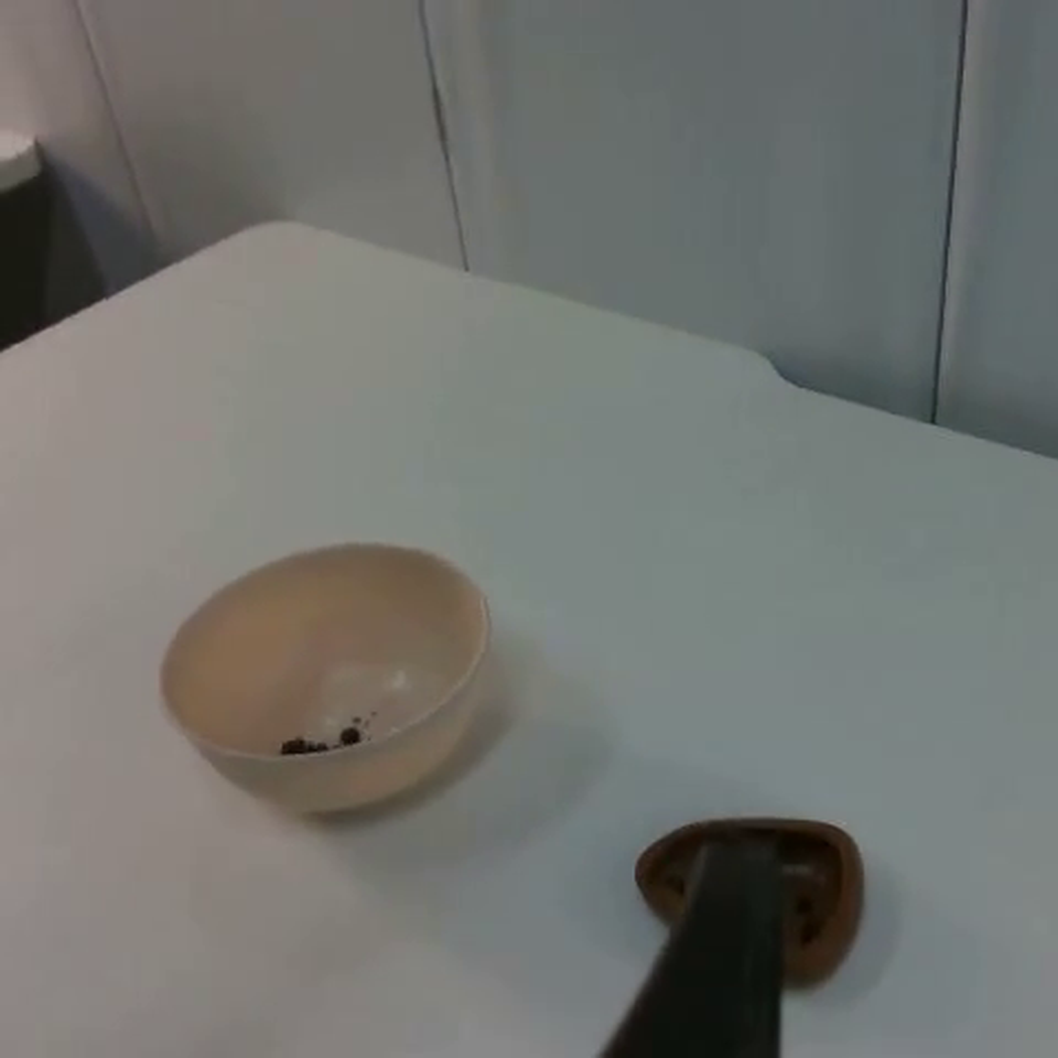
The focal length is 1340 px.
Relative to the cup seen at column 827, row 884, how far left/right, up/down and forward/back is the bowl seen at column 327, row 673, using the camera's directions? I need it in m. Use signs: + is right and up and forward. [-0.236, 0.075, 0.125]
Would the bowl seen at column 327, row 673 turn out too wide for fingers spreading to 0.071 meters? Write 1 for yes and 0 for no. 1
